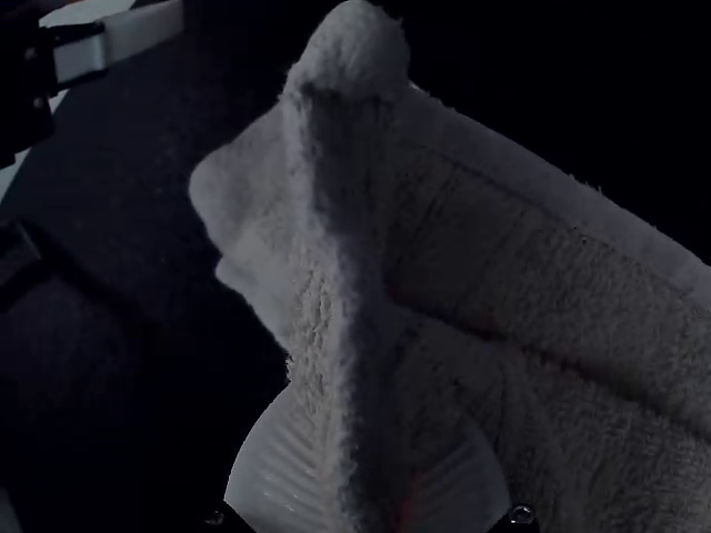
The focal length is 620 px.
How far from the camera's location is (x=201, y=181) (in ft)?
0.792

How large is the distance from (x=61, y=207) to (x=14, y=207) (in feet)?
0.316

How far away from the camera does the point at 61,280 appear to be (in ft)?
1.153

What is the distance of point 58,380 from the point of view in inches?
12.78

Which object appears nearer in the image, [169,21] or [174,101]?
[169,21]

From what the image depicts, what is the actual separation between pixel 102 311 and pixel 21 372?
0.105 metres

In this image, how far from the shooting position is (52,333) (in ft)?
1.121

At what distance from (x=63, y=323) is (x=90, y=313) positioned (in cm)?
3.2

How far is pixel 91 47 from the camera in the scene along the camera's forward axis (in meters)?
0.178

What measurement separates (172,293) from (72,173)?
171 mm

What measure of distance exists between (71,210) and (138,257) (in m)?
0.102

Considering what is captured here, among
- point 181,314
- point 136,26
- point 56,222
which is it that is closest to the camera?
point 136,26

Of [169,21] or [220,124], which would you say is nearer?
[169,21]

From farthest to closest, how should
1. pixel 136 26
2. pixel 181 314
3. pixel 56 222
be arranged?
pixel 56 222
pixel 181 314
pixel 136 26

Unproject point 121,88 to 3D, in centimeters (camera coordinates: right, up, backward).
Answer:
(-17.2, 13.5, -38.6)

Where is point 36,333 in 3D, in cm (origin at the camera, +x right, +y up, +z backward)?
(-21.9, -3.7, -35.4)

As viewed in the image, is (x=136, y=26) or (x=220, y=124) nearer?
(x=136, y=26)

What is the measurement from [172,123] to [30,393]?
0.198 meters

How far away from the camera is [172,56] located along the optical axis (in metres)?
0.362

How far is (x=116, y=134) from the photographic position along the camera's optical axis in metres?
0.368

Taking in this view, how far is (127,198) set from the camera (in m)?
0.335

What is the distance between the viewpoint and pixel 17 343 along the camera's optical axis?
0.367 meters

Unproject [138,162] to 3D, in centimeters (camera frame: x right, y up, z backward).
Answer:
(-13.5, 6.9, -34.1)
